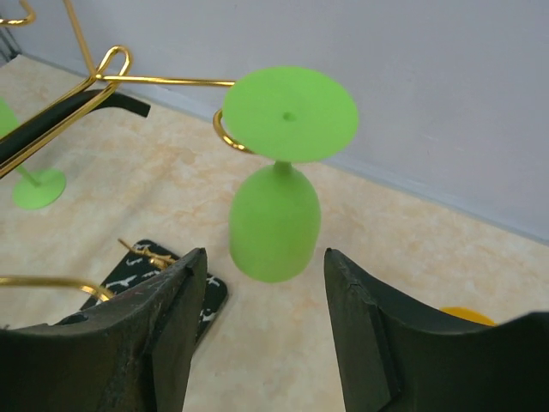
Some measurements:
[request] Which of the spot at 26,172 or the spot at 95,140 is the shorter distance from the camera?
[reply] spot at 26,172
[request] Camera distance of the spot at 224,260 (cm)? Number only.
[reply] 43.9
[request] 24 cm — is the spot at 229,160 closer than that to the camera? Reply YES or NO.
[reply] NO.
[request] In this picture, how far from the camera is the spot at 488,62 (cm)? Number only.
[reply] 34.2
[request] Out of the spot at 506,147 and the spot at 311,96, which one is the farther away?
[reply] spot at 506,147
[request] Judging from the image, how far is the spot at 26,172 from the spot at 311,96 (cm)? Number only.
[reply] 46.7
